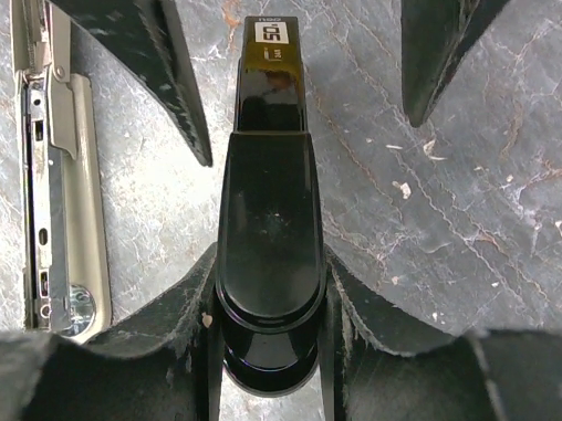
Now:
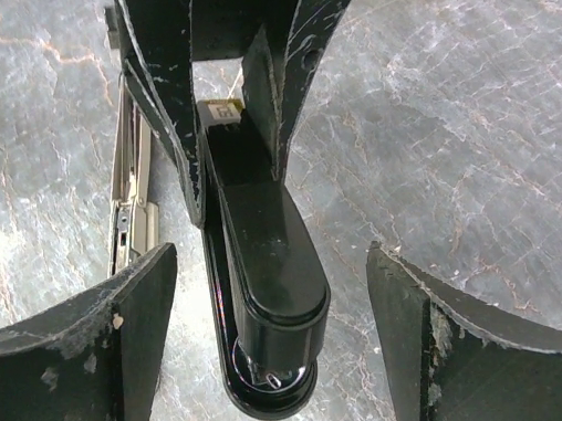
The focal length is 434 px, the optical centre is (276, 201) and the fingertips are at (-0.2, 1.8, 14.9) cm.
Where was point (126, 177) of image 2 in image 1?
[36, 35]
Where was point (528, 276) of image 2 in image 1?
out of view
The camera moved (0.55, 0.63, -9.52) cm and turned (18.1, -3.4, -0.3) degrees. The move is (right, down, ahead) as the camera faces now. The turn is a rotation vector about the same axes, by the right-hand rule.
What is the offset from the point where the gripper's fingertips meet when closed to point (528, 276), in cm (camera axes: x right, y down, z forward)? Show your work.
Match in image 1: out of view, so can't triangulate
Estimated depth ≈ 28.6 cm
Right of the camera ≈ 16.8 cm
Down from the camera ≈ 5.0 cm
From the fingertips = (right, down, depth) - fingertips = (16.8, 5.0, 28.6) - (-0.2, 1.8, 14.9) = (17.0, 3.2, 13.7) cm
Between the fingers? no
